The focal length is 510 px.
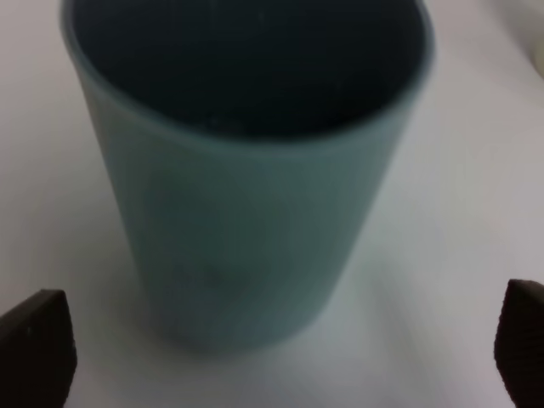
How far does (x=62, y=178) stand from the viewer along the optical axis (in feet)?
0.58

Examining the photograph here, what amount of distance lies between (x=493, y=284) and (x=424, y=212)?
0.03 m

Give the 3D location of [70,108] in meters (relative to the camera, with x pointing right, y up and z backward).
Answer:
(-0.076, 0.038, -0.197)

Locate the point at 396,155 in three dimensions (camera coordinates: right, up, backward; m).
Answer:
(0.049, 0.020, -0.199)

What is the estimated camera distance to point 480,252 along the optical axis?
0.18m

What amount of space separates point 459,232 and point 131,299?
11.3 centimetres

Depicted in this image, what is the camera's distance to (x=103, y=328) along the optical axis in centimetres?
14.6

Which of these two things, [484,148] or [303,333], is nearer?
[303,333]

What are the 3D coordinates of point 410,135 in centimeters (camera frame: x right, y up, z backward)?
(5.6, 2.9, -20.7)

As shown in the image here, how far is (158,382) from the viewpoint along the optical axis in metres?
0.14

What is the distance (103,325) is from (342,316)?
2.77 inches

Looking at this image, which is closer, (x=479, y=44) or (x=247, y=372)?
(x=247, y=372)

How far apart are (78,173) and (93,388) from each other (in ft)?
0.25

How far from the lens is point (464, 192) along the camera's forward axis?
0.630 feet

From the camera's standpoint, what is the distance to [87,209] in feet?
0.56

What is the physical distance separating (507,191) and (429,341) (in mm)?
74

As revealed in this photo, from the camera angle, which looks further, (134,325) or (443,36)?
(443,36)

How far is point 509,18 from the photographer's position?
278 millimetres

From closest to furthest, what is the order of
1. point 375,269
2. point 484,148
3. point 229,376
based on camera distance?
point 229,376
point 375,269
point 484,148

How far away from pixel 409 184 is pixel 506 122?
64 millimetres

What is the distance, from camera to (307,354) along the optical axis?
0.15 m

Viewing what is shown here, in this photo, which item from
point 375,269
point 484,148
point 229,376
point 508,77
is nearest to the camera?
point 229,376

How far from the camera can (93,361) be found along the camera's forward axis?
14.1 centimetres
